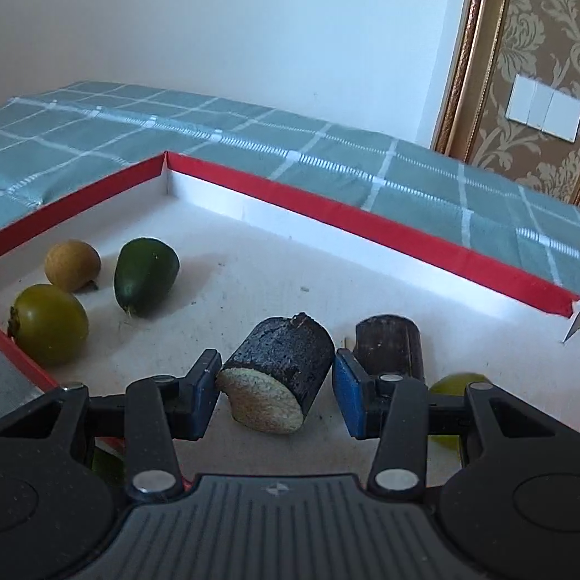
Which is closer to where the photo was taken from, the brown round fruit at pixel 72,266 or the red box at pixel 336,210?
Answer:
brown round fruit
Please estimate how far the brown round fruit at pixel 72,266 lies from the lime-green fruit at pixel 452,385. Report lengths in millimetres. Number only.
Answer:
186
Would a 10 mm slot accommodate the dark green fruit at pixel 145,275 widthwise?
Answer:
No.
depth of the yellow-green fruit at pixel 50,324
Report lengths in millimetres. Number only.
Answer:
150
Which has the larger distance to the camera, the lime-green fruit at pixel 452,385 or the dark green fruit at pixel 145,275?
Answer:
dark green fruit
